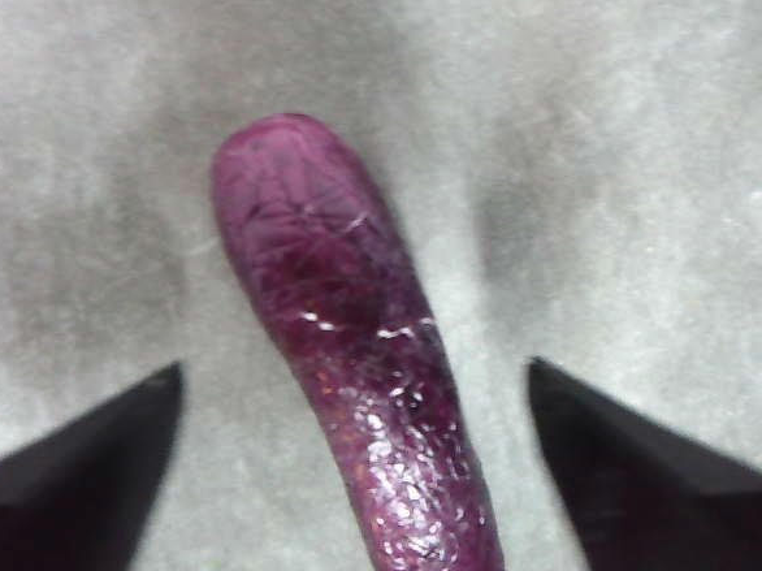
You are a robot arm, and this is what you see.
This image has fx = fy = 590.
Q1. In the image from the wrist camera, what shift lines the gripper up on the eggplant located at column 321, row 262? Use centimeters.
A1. Adjust 0.7 cm to the left and 2.6 cm up.

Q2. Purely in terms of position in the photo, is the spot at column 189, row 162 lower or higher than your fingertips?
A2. In the photo, the spot at column 189, row 162 appears higher than the fingertips.

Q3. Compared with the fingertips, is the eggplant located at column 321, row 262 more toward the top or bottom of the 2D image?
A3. The eggplant located at column 321, row 262 is closer to the top edge than the fingertips.

